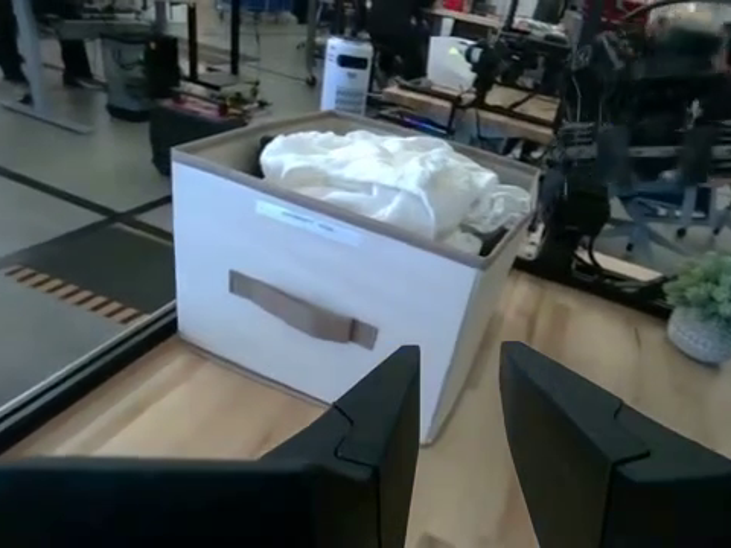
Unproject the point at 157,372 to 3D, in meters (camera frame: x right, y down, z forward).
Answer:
(-0.205, 0.098, 0.507)

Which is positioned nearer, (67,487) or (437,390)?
(67,487)

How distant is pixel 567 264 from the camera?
78.9cm

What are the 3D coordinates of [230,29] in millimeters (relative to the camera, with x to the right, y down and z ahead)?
(-1197, -2193, 4551)

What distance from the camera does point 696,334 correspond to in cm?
63.5

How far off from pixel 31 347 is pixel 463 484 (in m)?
1.78

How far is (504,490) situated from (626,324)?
0.41m

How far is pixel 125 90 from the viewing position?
12.756 ft

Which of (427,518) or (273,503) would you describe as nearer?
(273,503)

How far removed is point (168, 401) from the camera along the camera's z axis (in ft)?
1.56

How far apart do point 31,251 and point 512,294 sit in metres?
2.25

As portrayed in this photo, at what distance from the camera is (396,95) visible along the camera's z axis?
220.4cm

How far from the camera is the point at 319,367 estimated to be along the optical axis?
1.538 ft

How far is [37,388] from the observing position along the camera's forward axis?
1.494 feet

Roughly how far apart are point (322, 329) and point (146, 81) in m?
4.10

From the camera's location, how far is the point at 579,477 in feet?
0.21

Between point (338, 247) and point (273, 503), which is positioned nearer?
point (273, 503)

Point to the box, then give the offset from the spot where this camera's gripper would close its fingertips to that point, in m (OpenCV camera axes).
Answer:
(331, 289), offset (-0.048, -0.007, 0.311)
